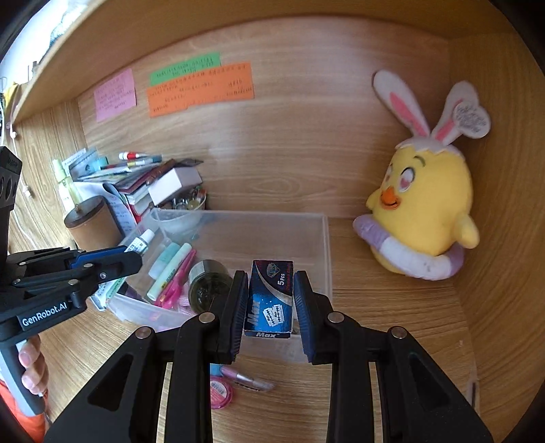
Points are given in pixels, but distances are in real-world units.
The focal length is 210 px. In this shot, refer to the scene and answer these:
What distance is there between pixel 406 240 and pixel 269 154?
24.1cm

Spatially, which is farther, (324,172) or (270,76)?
(324,172)

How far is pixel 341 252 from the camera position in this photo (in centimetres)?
30.0

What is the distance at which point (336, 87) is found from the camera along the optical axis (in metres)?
0.244

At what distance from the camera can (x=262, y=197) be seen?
0.377 meters

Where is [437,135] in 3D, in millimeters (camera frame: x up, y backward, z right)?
(114, -180, 213)

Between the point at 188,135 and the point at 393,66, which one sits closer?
the point at 393,66

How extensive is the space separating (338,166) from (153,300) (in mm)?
338

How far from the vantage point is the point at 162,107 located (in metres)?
0.306

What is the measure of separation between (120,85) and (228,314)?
47.6cm

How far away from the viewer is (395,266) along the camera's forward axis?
0.617 ft

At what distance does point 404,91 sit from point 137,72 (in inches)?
17.70

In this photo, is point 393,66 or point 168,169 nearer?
point 393,66

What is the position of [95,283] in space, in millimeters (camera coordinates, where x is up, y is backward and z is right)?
(-38, -100, -114)

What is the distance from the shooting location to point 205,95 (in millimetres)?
286

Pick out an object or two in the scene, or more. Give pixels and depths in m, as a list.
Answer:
- yellow chick plush [425,214]: 0.174 m
- pink round case [220,395]: 0.143 m
- blue razor-blade box [268,299]: 0.110 m
- pen [245,378]: 0.160 m

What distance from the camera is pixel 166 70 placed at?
10.21 inches

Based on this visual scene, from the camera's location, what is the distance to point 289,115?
28.6 centimetres
